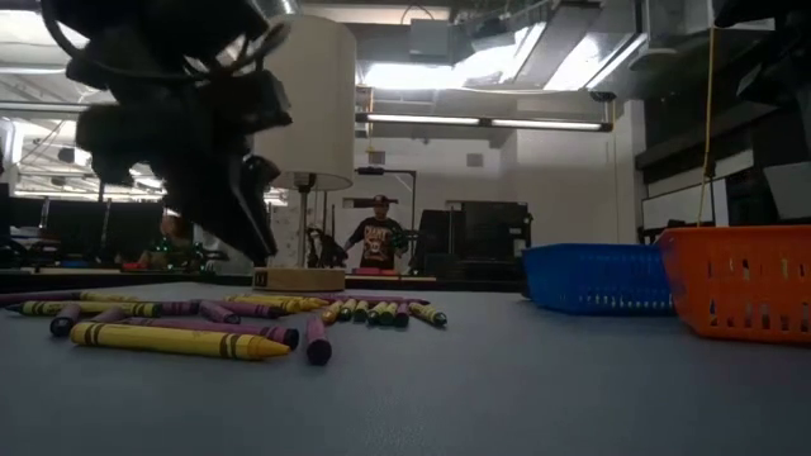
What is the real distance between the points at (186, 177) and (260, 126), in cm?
8.4
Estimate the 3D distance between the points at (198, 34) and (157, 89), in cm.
5.1
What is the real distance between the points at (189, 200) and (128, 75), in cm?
10.5
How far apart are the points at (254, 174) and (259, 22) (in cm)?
12.1
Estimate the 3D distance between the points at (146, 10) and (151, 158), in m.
0.141
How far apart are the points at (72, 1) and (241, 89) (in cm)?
14.7
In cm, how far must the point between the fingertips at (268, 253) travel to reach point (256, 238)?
2.1
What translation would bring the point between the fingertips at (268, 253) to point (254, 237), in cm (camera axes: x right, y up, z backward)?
-0.4, 1.3, 1.8
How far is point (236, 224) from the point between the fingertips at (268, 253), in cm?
3.5
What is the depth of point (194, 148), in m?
0.281
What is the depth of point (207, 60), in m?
0.329
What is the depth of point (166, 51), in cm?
32.4
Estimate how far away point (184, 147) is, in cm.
29.3
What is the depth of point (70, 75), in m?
0.321
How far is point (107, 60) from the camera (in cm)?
30.5
